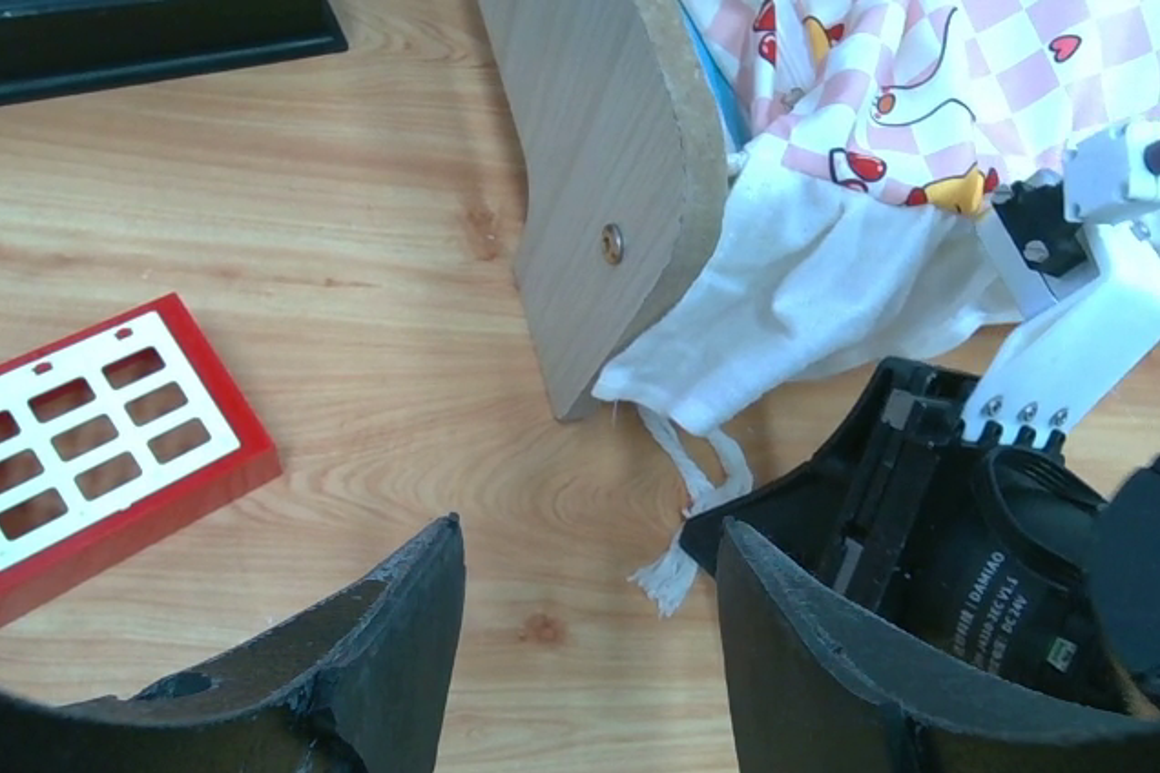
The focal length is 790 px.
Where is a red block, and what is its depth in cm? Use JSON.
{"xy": [64, 456], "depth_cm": 23.2}
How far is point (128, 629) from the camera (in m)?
0.251
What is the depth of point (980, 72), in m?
0.246
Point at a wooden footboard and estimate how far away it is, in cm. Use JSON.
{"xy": [613, 108], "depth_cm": 22.2}
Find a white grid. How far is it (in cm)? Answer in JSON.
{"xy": [6, 392], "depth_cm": 23.2}
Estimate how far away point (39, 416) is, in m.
0.235
